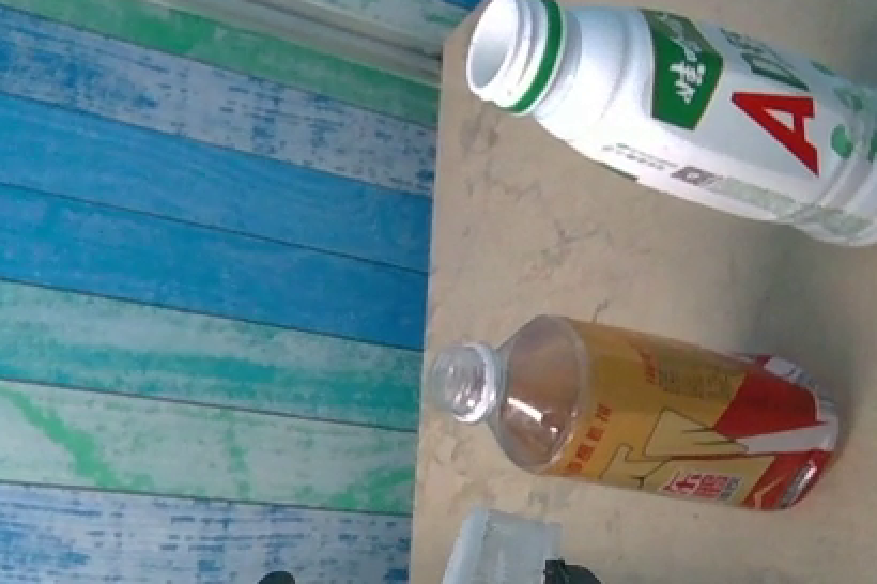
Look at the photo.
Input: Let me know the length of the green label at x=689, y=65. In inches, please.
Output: about 1.6 inches
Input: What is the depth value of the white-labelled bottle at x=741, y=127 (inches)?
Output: about 11.8 inches
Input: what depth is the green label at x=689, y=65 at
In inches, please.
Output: about 11.3 inches
